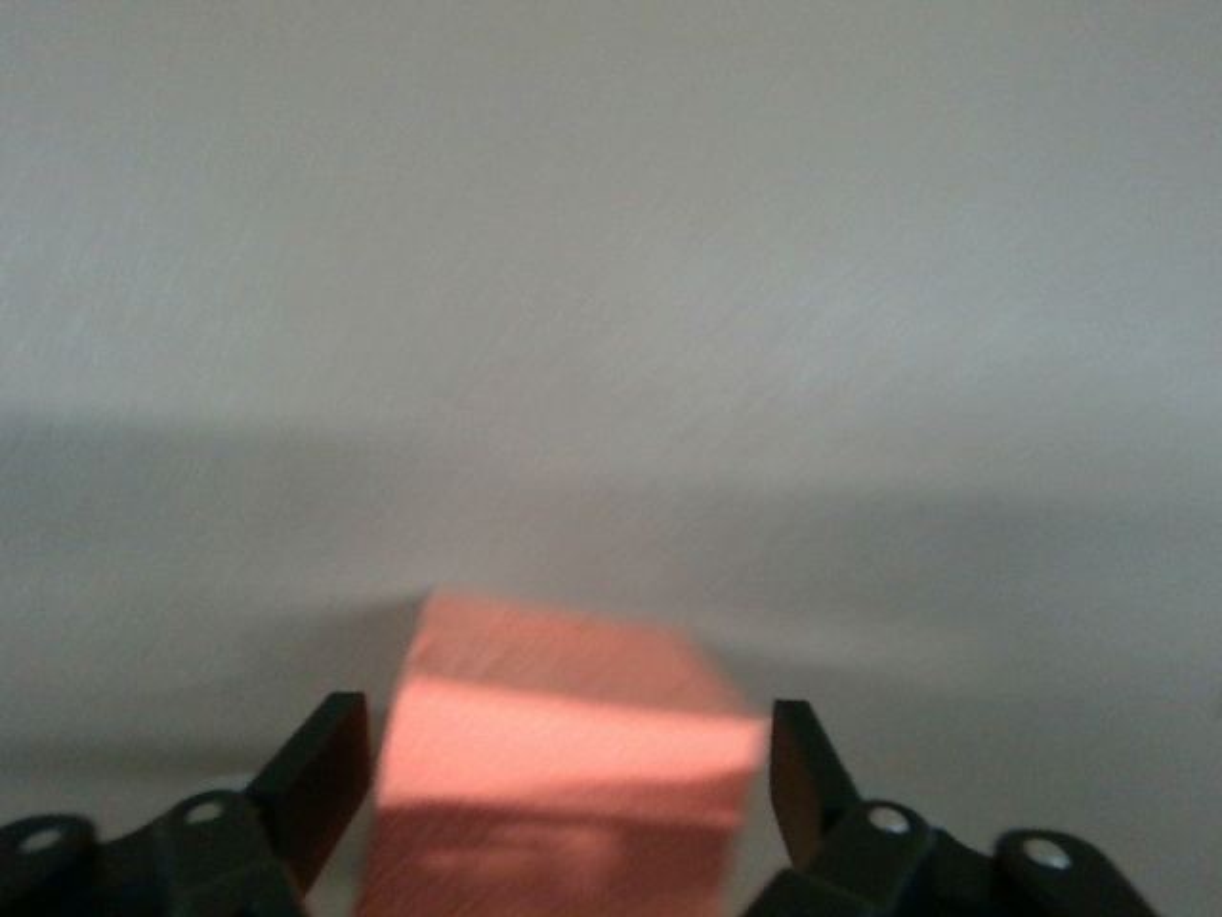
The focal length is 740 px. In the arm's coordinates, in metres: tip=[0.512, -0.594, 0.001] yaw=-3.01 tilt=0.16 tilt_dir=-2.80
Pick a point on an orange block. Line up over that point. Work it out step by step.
Orange block: at (554, 763)
Going straight down, the gripper lands at: (570, 746)
Offset right in the image: about -0.005 m
Offset up in the image: about 0.015 m (as if seen from straight overhead; perspective puts the point's pixel below the landing spot)
Image right, in the arm's axes = (cos(yaw), sin(yaw)) = (cos(-3.01), sin(-3.01)) = (-0.991, -0.131)
Image up, in the arm's axes = (-sin(yaw), cos(yaw)) = (0.131, -0.991)
Move = offset right * image right + offset up * image up = -0.005 * (-0.991, -0.131) + 0.015 * (0.131, -0.991) = (0.007, -0.014) m
Target = tip + move = (0.512, -0.594) + (0.007, -0.014) = (0.519, -0.608) m
Length of the move = sqrt(0.007^2 + (-0.014)^2) = 0.016 m
Already lined up (within 0.02 m)? 0.016 < 0.02, so yes
